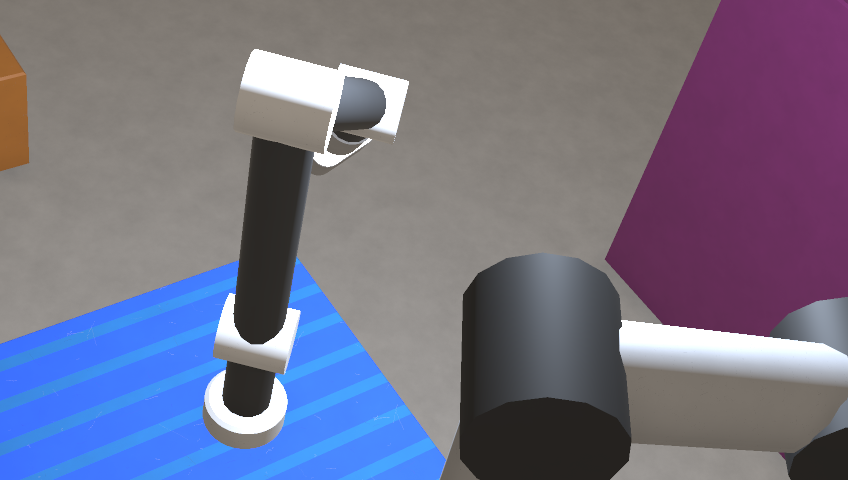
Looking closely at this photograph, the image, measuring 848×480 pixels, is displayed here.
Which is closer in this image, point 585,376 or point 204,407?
point 585,376

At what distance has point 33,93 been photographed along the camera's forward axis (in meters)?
2.642

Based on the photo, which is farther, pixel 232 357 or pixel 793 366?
pixel 232 357

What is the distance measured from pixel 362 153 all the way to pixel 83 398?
1.451 meters

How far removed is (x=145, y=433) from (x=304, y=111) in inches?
19.69

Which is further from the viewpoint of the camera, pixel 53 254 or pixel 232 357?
pixel 53 254

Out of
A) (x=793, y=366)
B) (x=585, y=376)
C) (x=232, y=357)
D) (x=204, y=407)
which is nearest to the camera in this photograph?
(x=585, y=376)

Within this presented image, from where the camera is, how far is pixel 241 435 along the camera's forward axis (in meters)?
1.296

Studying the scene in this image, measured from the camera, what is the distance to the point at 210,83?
108.97 inches

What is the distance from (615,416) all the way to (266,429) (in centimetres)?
62.7

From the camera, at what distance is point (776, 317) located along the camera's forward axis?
7.501 ft

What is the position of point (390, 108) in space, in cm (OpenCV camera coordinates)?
(-3.2, -12.6, 124.8)

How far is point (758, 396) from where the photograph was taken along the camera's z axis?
840mm

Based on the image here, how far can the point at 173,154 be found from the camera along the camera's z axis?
8.543ft

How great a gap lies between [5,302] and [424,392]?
0.755m

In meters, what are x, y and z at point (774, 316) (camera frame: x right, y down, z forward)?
(0.618, 0.135, 2.290)

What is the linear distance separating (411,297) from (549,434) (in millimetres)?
1718

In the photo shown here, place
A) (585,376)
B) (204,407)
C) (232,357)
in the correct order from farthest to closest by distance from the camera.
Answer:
(204,407)
(232,357)
(585,376)

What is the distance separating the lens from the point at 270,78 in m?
0.949

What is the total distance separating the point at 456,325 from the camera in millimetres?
2448

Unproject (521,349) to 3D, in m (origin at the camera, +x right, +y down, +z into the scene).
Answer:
(0.057, 0.064, 0.759)

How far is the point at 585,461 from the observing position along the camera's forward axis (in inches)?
30.54

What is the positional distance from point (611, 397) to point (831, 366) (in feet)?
0.705
